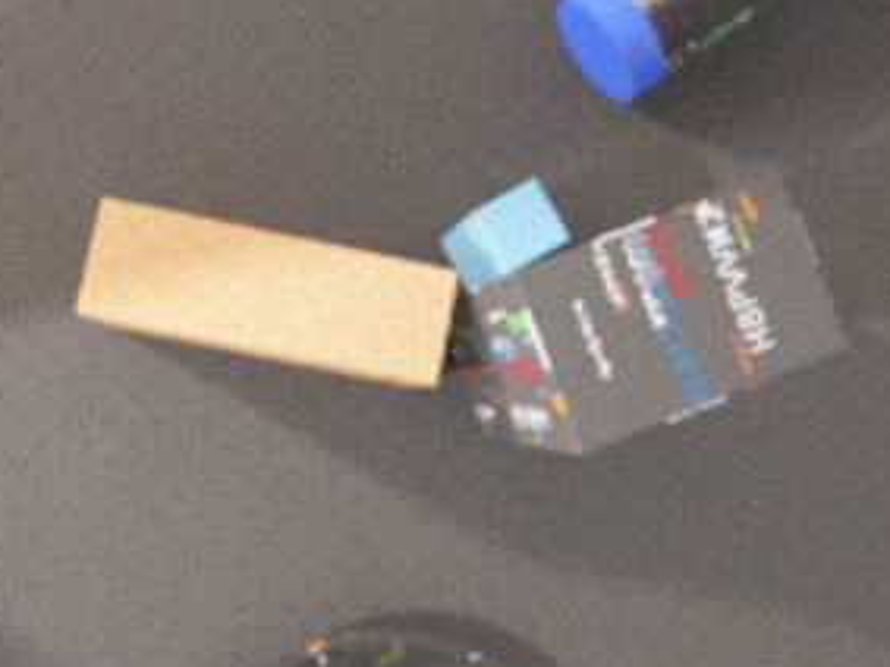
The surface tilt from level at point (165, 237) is 0°.
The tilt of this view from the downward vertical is 8°.
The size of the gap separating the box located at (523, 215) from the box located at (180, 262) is 14 mm.
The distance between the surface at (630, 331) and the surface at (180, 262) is 141 mm.
